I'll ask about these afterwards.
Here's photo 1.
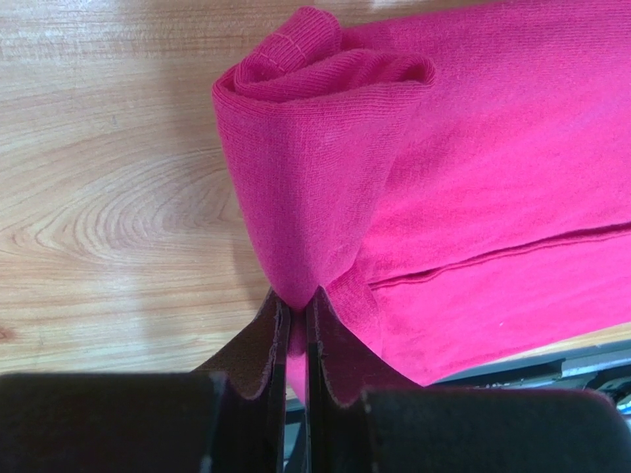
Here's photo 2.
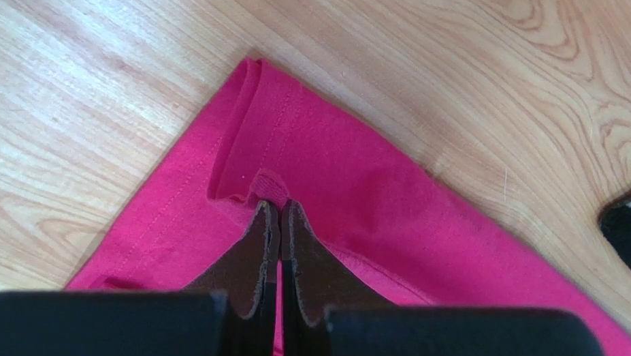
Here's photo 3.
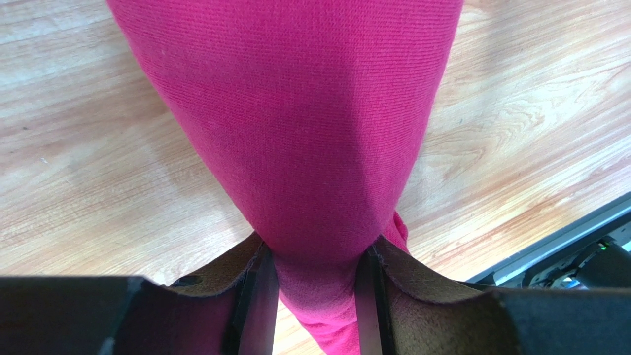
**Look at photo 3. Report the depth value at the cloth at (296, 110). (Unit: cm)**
About 7 cm.

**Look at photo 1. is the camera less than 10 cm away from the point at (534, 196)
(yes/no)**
No

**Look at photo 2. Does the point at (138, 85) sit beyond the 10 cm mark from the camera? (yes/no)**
Yes

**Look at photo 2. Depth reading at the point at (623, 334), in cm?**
That's 34 cm.

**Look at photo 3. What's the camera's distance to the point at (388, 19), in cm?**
7 cm, roughly.

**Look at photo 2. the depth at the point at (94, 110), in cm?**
About 18 cm from the camera.

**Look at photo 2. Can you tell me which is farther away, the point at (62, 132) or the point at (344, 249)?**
My answer is the point at (344, 249).

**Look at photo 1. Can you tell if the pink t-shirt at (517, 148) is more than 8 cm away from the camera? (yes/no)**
Yes

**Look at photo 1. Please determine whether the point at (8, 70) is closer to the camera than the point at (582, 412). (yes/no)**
No

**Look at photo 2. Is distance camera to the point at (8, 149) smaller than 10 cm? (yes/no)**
No

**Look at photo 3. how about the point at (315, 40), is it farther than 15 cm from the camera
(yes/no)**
No

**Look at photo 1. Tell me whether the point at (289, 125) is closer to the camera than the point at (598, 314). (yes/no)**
Yes

